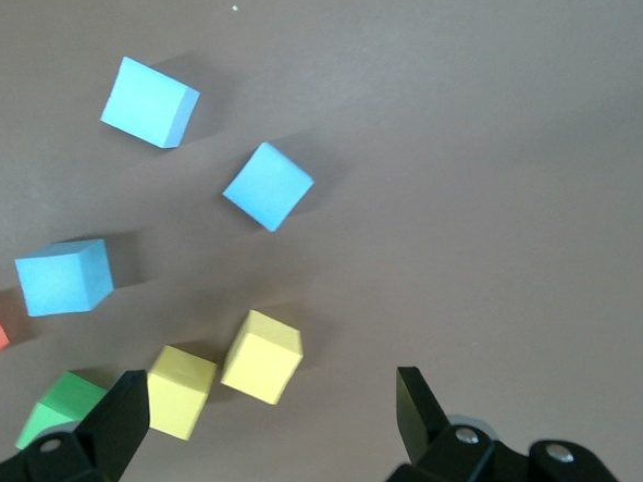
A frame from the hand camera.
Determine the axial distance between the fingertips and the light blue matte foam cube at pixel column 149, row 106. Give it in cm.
22.8 centimeters
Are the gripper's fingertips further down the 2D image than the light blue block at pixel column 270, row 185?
yes
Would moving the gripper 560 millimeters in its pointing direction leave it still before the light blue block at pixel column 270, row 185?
no
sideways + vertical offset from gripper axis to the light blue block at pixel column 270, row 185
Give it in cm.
1.5 centimeters to the left; 6.7 centimeters up
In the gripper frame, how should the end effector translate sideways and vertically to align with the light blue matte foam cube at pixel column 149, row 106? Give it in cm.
12.1 centimeters to the left; 13.8 centimeters up
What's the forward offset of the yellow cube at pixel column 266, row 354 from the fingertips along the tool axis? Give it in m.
0.250 meters
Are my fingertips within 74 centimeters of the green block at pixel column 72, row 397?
yes
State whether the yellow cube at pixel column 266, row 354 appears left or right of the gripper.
left
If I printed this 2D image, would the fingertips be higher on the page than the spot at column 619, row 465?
yes
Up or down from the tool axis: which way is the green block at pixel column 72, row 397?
down
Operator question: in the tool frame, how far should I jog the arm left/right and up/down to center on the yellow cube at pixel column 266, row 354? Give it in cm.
2.2 centimeters to the left; 10.2 centimeters down
